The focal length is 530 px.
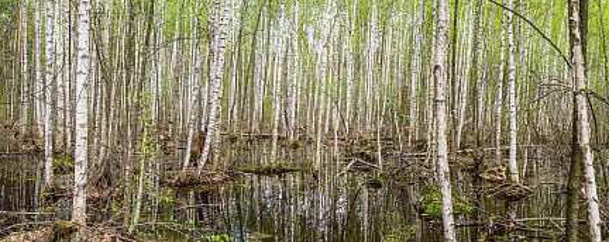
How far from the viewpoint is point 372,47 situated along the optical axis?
1985cm

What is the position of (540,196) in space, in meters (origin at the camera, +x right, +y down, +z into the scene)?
(5.19, 1.67, 11.61)

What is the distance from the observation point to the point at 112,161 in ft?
31.9

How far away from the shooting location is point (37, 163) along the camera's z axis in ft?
50.5

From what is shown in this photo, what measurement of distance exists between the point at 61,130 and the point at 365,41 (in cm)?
1260

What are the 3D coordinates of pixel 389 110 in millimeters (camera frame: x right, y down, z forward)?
(3024, -355, 18909)

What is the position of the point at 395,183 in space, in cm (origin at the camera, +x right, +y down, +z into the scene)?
(238, 166, 1385)

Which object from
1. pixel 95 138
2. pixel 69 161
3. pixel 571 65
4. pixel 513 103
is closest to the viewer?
pixel 571 65

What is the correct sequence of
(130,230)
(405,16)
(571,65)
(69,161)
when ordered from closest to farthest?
(571,65), (130,230), (69,161), (405,16)

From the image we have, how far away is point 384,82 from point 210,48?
11.7m

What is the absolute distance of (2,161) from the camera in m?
15.9

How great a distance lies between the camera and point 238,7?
24568mm

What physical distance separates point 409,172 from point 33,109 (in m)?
16.1

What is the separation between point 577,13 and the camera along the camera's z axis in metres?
3.37

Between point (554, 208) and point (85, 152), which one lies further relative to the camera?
point (554, 208)

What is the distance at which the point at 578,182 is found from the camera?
3874mm

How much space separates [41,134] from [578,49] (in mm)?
19308

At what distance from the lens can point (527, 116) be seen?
379 centimetres

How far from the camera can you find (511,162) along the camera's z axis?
12111 millimetres

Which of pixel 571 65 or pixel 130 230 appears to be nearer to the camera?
pixel 571 65

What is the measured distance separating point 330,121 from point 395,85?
626 cm

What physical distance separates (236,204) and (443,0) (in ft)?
23.3
